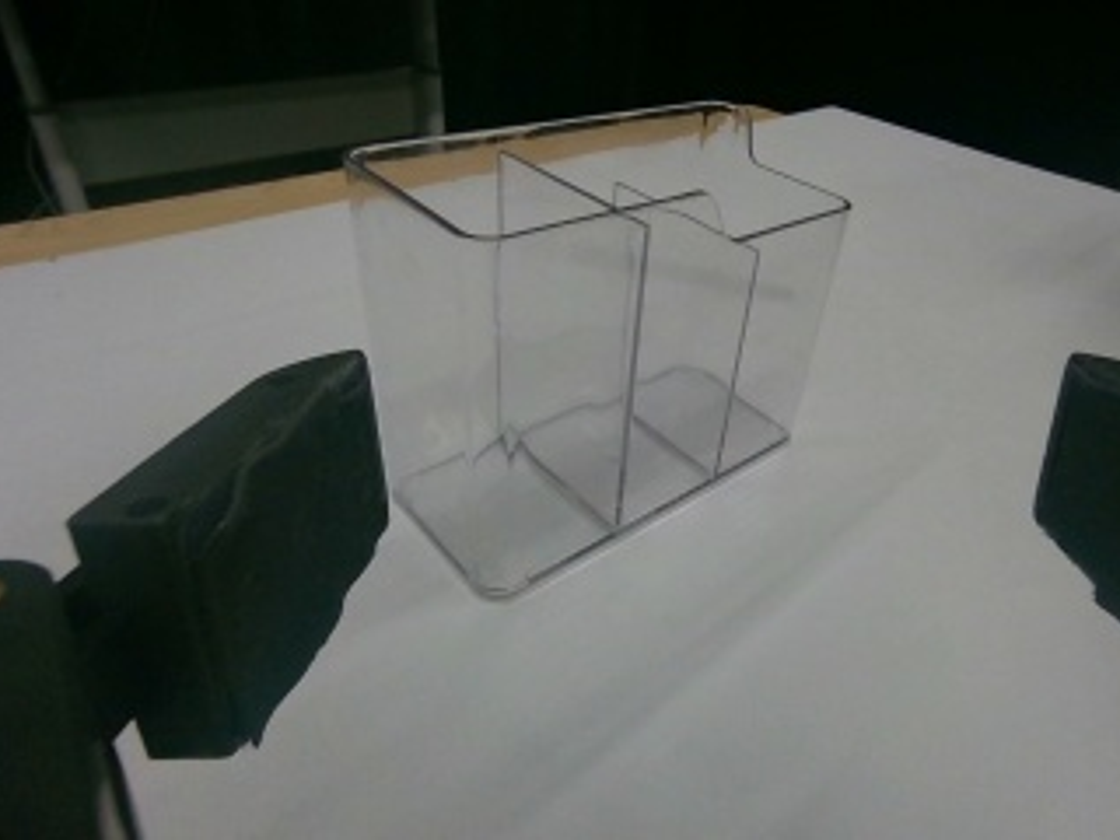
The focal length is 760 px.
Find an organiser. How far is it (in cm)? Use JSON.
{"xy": [596, 274], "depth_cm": 16.2}
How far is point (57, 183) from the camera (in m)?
1.324
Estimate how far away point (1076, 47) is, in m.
1.012
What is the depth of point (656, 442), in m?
0.211
